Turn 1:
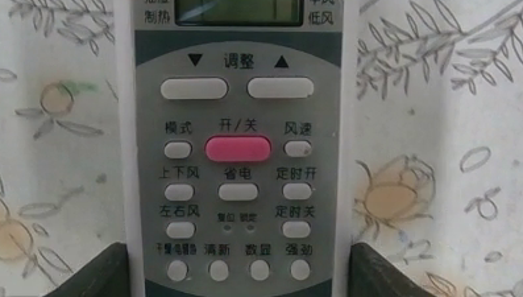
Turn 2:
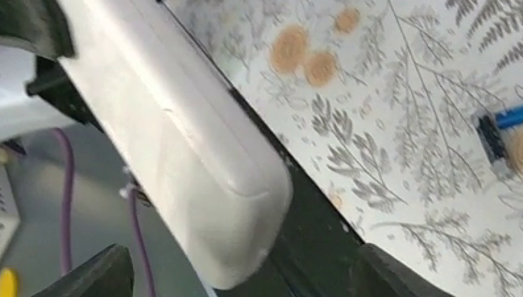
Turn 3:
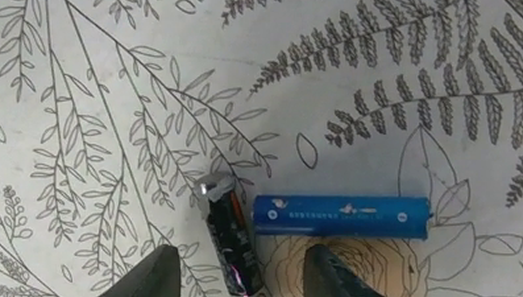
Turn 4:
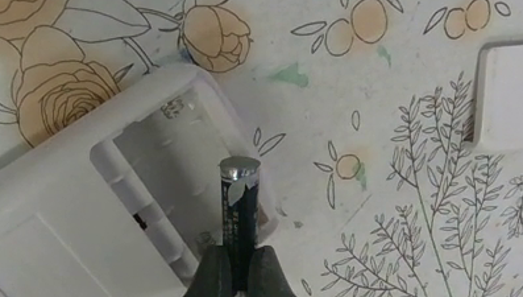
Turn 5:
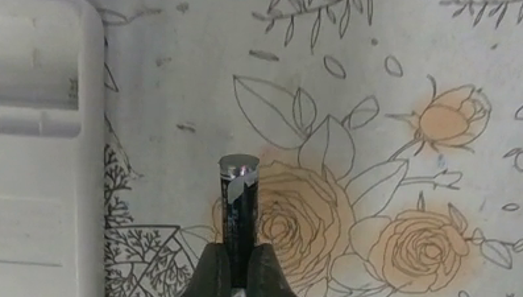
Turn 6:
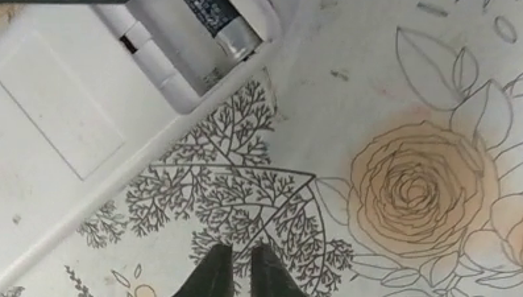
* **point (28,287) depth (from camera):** 19 cm
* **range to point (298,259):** 17 cm
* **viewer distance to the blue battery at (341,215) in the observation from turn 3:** 14 cm
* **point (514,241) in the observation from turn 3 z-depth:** 14 cm
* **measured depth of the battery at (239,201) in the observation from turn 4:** 13 cm
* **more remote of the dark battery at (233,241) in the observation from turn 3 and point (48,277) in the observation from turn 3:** point (48,277) in the observation from turn 3
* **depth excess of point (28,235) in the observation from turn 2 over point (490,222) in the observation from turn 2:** 39 cm
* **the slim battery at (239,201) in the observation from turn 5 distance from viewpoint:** 14 cm
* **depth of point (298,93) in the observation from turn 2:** 44 cm
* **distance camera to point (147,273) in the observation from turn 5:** 17 cm
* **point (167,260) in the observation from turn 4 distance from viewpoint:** 14 cm
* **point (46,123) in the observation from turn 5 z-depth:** 14 cm
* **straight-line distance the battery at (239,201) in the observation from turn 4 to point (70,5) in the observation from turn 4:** 6 cm
